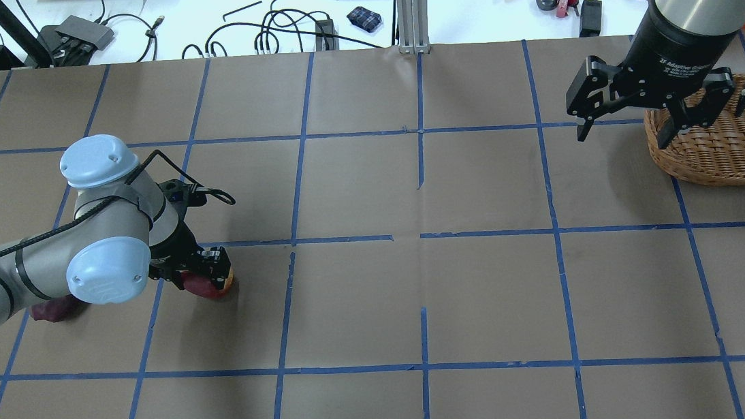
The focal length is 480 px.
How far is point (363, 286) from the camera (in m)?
0.850
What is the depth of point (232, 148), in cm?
99.1
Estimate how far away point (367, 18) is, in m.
1.207
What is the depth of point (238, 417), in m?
0.769
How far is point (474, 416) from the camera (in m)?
0.748
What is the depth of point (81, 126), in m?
1.040
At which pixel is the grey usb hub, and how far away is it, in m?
(73, 42), 1.227 m
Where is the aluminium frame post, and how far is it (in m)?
(413, 26), 0.999 m
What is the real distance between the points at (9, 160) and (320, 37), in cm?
72.9
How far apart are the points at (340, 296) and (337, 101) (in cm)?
44.6
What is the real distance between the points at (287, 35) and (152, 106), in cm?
38.3
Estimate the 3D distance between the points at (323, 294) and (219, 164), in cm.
37.5
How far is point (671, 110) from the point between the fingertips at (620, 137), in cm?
7.6
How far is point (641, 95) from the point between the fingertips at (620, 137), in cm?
9.2
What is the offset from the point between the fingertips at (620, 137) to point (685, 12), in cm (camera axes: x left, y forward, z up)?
2.7, -18.0, 5.9
